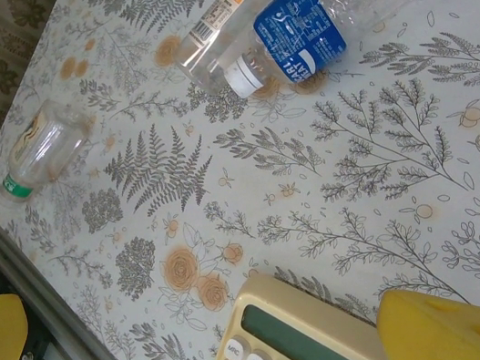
Of the calculator at (287, 344) and the blue-and-pink label at (295, 28), the object located farther from the end-effector's fingertips is the blue-and-pink label.
To line the white-capped blue-labelled bottle at (323, 13) up with the gripper, the robot's other arm would have to move it in this image to the left.
The vertical direction in the picture that takes the calculator at (287, 344) to the white-capped blue-labelled bottle at (323, 13) is up.
